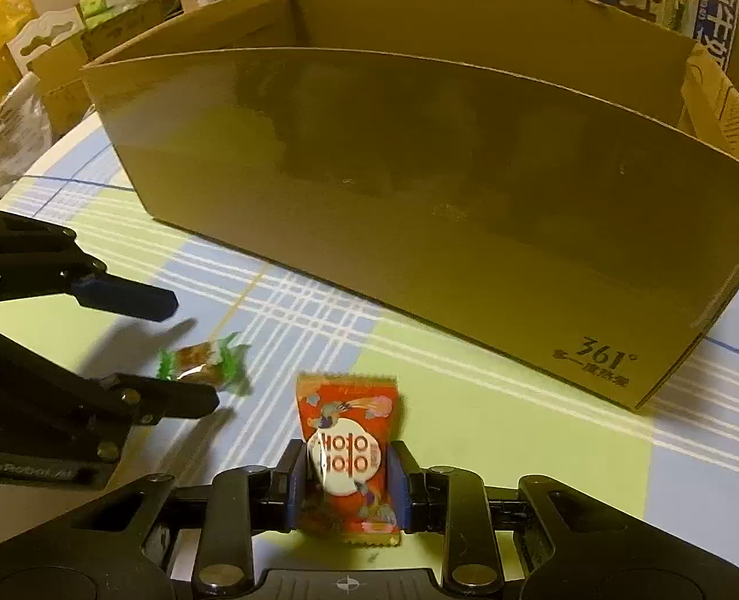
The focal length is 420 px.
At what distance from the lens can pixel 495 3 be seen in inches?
9.82

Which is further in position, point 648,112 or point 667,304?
point 648,112

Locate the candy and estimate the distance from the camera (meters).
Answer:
(202, 363), 0.182 meters

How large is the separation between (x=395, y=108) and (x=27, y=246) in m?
0.16

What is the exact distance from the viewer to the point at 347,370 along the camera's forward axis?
199mm

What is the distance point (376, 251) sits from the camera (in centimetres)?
19.0

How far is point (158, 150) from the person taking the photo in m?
0.22

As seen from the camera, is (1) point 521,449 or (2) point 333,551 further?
(1) point 521,449

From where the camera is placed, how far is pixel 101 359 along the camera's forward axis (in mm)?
211

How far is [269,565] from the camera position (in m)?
0.14

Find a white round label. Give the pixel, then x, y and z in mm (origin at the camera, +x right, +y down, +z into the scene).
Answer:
(348,456), at (-7, 51, 135)

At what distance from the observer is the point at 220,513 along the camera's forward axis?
0.07m

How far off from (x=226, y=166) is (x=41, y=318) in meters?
0.18

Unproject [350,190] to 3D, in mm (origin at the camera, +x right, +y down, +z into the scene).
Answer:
(-7, -44, 169)

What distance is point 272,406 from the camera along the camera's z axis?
18.8 centimetres

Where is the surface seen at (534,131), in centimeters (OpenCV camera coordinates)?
(4.7, -4.9, 11.1)

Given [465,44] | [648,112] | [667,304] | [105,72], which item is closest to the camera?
[667,304]

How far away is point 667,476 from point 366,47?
37.2 centimetres

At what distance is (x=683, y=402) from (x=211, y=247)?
28.9 cm
